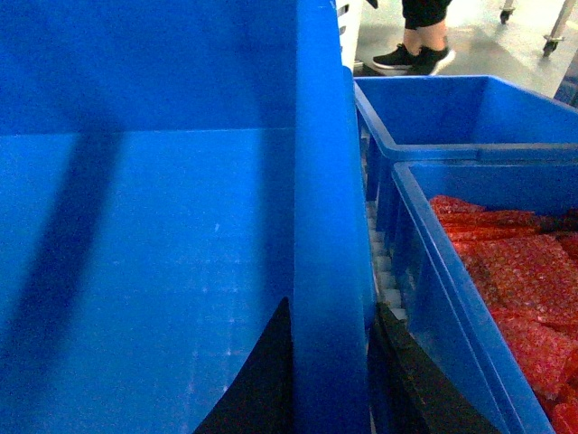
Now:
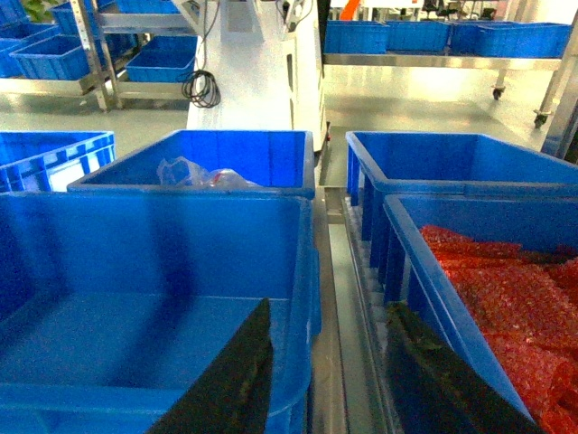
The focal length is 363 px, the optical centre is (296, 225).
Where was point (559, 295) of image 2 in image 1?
[571, 268]
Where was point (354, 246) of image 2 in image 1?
hidden
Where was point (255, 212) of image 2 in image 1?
hidden
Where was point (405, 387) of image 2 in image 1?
on the gripper
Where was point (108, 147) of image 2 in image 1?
hidden
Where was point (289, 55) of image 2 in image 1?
out of view
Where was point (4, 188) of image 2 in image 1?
out of view
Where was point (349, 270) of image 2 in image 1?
hidden
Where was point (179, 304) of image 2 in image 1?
hidden
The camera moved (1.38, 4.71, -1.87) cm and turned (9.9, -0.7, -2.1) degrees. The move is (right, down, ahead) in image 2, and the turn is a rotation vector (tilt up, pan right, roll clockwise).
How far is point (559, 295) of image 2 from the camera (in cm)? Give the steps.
Same point in image 1: (571, 268)
Lens distortion: small
Corrected for the turn = (571, 268) rotated by (-9.9, 0.7, 2.1) degrees = (586, 345)
Shift in y = 345 - 295 = 50 px
Pixels from centre = 345 - 225 = 120 px
Depth = (focal length * move down - pixels from centre * move ahead) / shift = (363 * 4.71 - 120 * (-1.87)) / 50 = (1709.73 - (-224.4)) / 50 = 1934.13 / 50 = 38.7 cm
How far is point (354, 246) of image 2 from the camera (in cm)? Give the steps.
Same point in image 1: hidden, so can't triangulate
Estimated depth ≈ 73.2 cm
